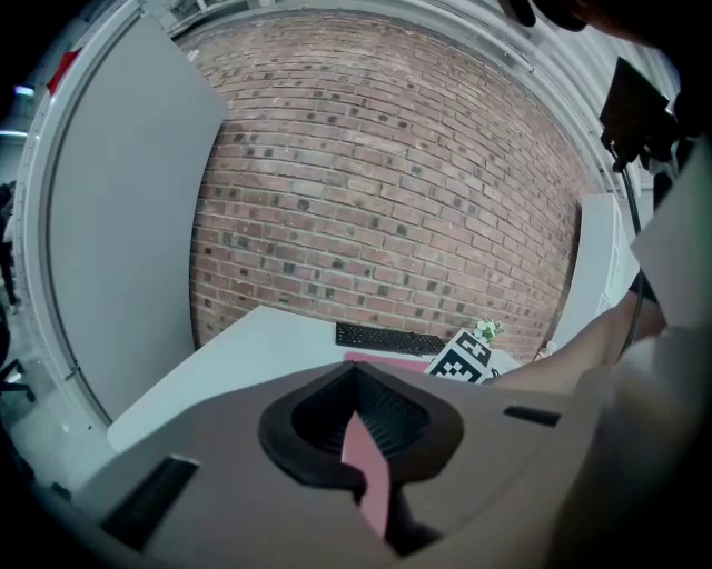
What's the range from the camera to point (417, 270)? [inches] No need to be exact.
Approx. 24 in.
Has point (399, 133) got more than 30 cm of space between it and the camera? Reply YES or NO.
YES.
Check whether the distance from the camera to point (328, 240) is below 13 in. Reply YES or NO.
NO.
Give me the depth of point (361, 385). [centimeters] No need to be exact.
Approx. 9 cm.
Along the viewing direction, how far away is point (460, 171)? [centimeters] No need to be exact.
Approx. 54 cm.
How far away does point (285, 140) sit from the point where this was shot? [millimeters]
Approx. 483 mm.
